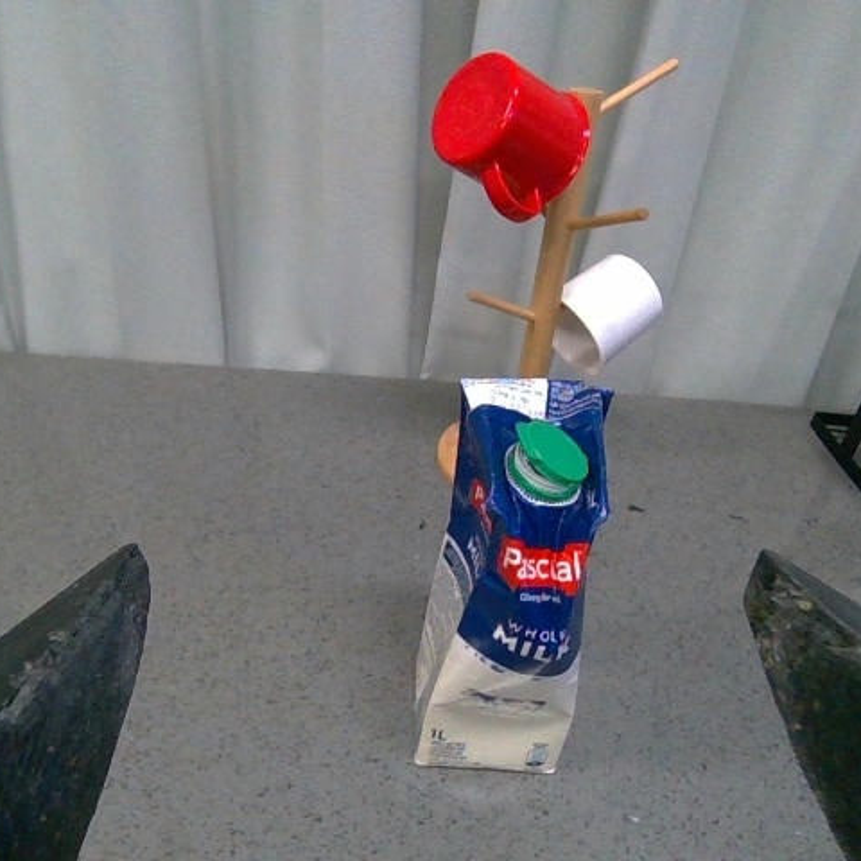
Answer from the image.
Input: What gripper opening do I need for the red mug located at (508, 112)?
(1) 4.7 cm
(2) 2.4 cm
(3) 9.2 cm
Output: (3) 9.2 cm
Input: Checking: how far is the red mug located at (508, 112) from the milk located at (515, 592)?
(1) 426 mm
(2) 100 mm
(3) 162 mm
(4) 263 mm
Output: (4) 263 mm
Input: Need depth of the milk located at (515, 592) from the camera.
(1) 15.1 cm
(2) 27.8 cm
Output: (2) 27.8 cm
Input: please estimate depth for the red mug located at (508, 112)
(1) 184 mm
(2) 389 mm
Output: (2) 389 mm
